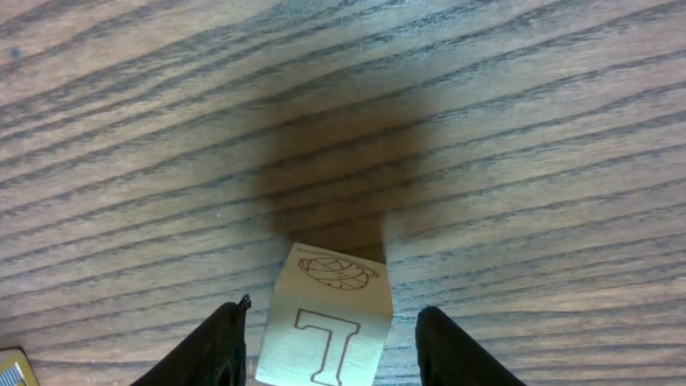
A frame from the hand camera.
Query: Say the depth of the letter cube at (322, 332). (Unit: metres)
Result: It's 0.093 metres away.
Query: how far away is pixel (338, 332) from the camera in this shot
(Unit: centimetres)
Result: About 9.3 centimetres from the camera.
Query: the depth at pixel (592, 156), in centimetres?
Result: About 11.0 centimetres.
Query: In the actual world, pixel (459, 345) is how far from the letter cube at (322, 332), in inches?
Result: It's about 1.4 inches.
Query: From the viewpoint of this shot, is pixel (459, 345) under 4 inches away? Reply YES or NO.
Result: YES
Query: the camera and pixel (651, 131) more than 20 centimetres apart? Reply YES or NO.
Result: NO
